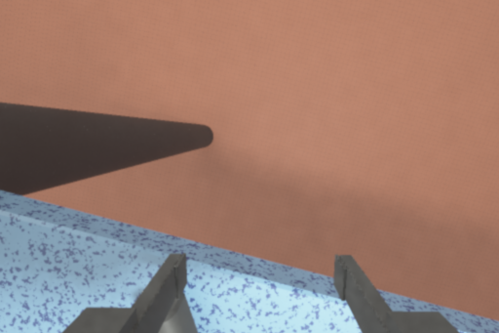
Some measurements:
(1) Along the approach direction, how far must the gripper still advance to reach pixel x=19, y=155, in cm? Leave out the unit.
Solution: 8
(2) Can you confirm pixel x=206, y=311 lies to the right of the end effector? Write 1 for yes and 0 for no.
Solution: 0
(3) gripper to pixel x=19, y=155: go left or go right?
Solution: left
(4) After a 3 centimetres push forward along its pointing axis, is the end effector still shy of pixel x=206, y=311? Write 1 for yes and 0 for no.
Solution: 0
